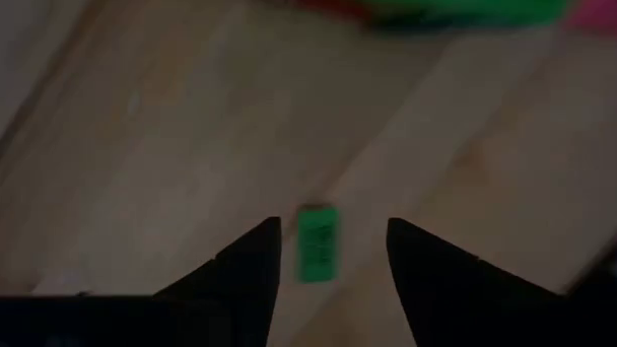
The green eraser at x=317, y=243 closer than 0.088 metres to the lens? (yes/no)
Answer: no
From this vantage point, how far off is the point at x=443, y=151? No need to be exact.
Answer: 0.19 metres
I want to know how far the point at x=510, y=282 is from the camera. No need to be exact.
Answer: 0.06 metres
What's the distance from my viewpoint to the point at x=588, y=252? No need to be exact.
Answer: 0.25 metres
